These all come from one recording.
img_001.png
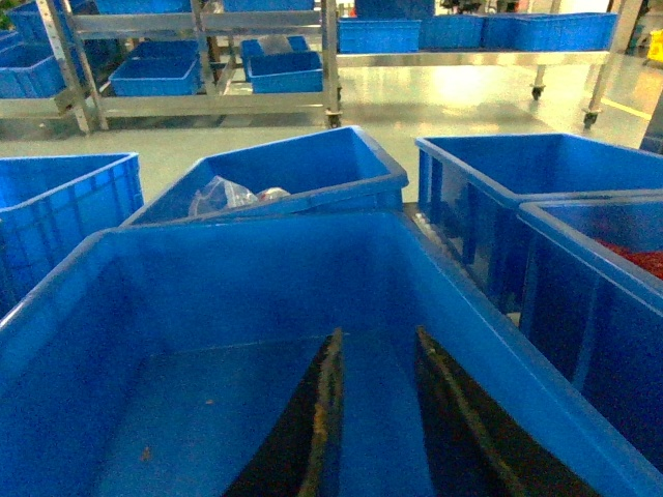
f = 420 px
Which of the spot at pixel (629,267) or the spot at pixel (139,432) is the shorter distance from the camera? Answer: the spot at pixel (629,267)
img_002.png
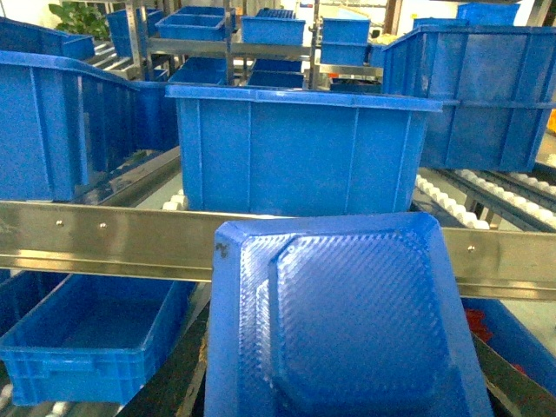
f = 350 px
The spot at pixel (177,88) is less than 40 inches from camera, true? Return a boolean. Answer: true
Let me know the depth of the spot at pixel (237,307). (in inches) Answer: 2.5 inches
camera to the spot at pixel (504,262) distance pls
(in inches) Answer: 18.1 inches
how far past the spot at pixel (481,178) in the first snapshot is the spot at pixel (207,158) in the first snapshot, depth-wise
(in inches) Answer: 12.0 inches
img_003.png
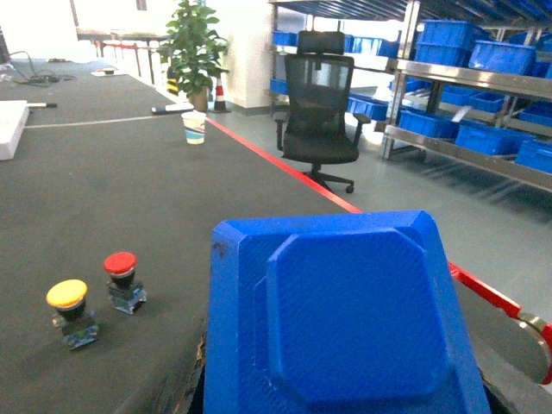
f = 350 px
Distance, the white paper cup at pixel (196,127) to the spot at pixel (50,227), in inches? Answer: 21.2 inches
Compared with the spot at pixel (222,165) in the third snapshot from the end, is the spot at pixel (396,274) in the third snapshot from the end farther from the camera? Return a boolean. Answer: false
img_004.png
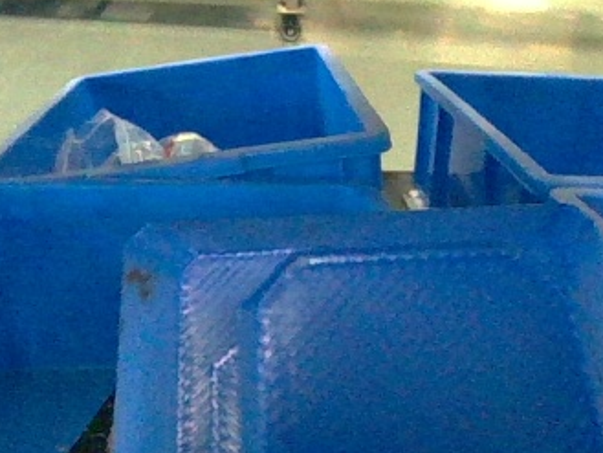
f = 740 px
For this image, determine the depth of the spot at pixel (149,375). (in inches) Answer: 2.5 inches
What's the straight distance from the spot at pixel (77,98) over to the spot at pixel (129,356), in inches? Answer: 36.4 inches
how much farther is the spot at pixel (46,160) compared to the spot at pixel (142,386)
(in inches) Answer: 27.5 inches
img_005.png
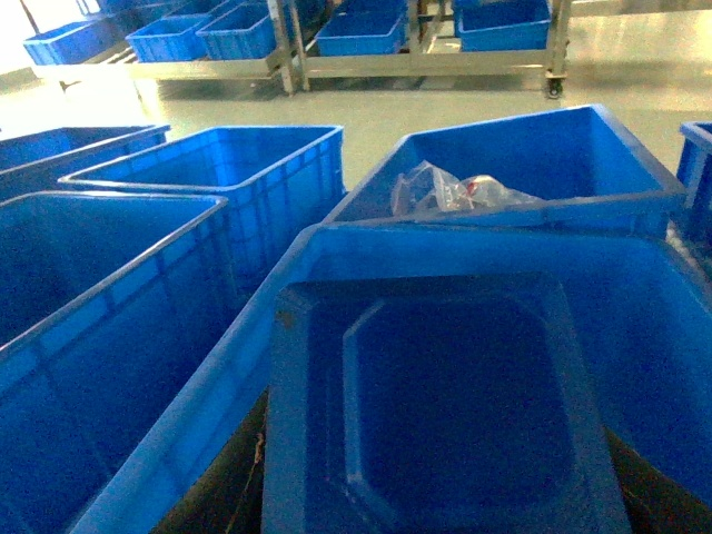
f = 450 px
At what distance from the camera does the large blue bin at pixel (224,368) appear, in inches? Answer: 10.4 inches
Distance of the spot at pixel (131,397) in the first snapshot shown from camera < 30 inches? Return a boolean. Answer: true
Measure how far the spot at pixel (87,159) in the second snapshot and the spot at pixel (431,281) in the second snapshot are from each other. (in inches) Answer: 19.8 inches
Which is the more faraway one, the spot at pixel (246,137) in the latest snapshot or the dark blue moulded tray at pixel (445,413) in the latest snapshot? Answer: the spot at pixel (246,137) in the latest snapshot
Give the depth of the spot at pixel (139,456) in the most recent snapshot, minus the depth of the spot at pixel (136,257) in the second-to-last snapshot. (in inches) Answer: 5.6 inches
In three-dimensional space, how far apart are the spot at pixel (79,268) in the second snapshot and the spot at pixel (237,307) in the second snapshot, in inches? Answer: 18.6 inches
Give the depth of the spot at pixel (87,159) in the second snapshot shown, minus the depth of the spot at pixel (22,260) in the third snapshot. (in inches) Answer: -3.5 inches
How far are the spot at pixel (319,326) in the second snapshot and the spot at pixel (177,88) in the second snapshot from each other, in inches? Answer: 16.3 inches
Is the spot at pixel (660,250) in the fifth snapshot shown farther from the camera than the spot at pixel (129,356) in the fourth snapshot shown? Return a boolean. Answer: true
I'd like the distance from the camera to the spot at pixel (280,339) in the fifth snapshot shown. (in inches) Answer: 2.6 inches
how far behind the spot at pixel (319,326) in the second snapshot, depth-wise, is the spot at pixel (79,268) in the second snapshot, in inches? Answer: 15.5 inches
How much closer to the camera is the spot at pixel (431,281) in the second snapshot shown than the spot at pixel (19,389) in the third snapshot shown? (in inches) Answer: 11.8 inches
